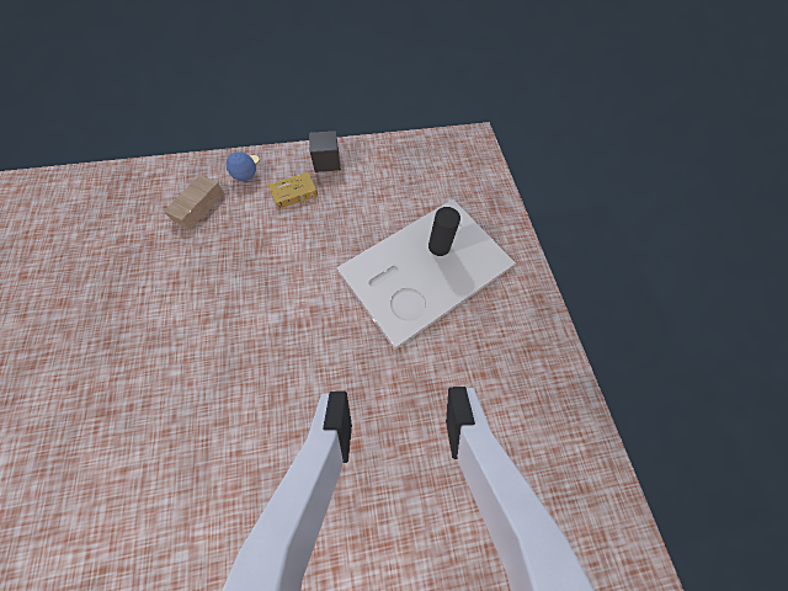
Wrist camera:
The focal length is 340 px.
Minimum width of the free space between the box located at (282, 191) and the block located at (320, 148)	12 mm
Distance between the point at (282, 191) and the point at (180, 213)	135 mm
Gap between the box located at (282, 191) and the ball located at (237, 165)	27 mm
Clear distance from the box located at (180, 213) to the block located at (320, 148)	134 mm
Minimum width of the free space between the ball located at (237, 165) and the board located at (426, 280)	197 mm
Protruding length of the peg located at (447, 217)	64 mm
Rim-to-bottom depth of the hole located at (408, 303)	3 mm
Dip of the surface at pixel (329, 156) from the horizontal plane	88 deg
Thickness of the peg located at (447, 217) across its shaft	30 mm
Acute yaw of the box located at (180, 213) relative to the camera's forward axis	22 deg
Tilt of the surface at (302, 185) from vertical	90 deg
